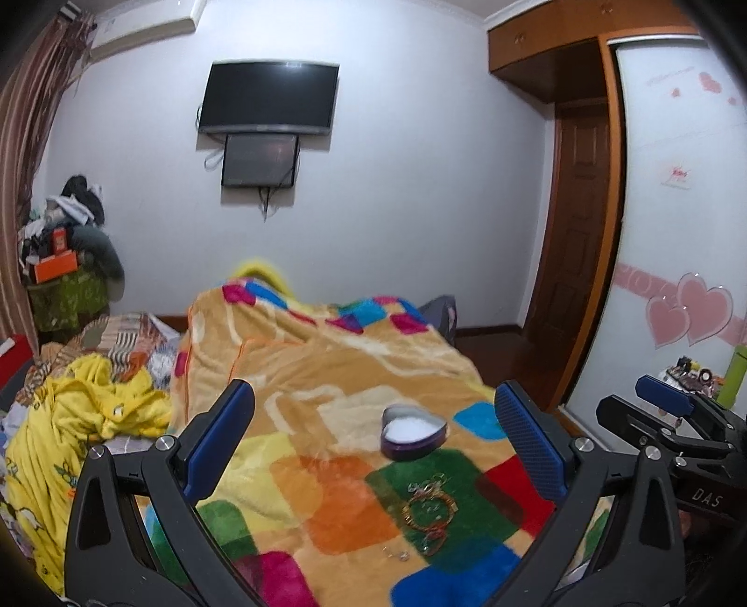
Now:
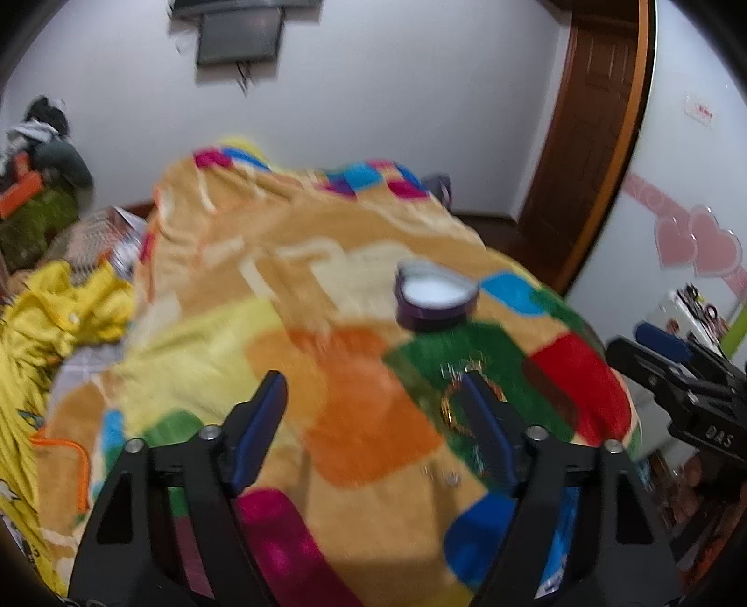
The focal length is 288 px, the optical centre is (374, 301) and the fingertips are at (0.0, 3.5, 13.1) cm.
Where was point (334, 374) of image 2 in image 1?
[329, 486]
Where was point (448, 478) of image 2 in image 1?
[400, 555]
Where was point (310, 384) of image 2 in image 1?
[312, 492]
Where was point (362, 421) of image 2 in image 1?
[344, 516]
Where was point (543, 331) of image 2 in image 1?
[500, 453]
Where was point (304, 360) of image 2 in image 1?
[309, 477]
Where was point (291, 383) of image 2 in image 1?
[298, 490]
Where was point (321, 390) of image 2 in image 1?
[319, 496]
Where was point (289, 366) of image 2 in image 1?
[298, 480]
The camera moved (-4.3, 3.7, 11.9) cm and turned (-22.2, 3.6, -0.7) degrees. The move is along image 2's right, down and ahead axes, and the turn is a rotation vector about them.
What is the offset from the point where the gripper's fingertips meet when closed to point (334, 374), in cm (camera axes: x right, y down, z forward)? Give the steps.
Match in image 1: (329, 486)
Lens distortion: too large to triangulate
Depth ≈ 20.3 cm
Right of the camera ≈ -2.8 cm
Down from the camera ≈ 5.3 cm
From the fingertips = (right, down, depth) - fingertips = (-2.8, 5.3, 20.3) - (0.0, 3.5, 13.1) = (-2.8, 1.8, 7.2) cm
Between the fingers? no
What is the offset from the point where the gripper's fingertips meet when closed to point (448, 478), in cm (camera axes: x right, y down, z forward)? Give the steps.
Match in image 1: (400, 555)
Lens distortion: too large to triangulate
Depth ≈ 16.3 cm
Right of the camera ≈ 5.0 cm
Down from the camera ≈ 12.0 cm
From the fingertips = (right, down, depth) - fingertips = (5.0, 12.0, 16.3) - (0.0, 3.5, 13.1) = (5.0, 8.5, 3.2) cm
Between the fingers? no
